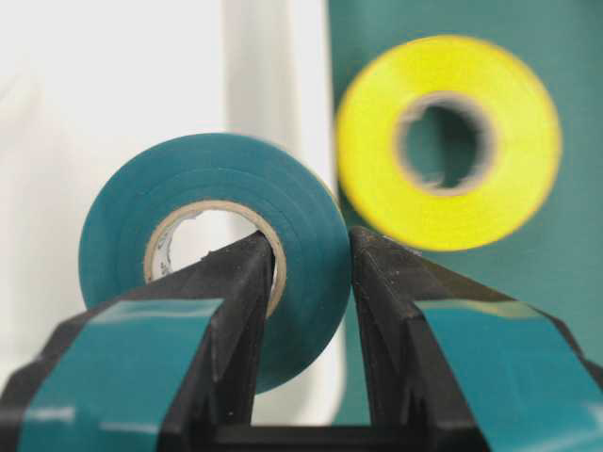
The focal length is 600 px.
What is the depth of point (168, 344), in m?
0.076
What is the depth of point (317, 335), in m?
0.137
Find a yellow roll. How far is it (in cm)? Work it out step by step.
Location: (467, 74)
Edges: (444, 35), (453, 250)
Size in the image = √((453 - 444)² + (250 - 35)²) = 215 px
Physical size ≈ 7.3 cm
Distance = focal length × physical size / size in the image = 600 × 7.3 / 215 = 20.4 cm
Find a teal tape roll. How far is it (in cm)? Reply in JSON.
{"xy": [231, 169], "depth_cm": 13.1}
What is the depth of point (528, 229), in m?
0.220
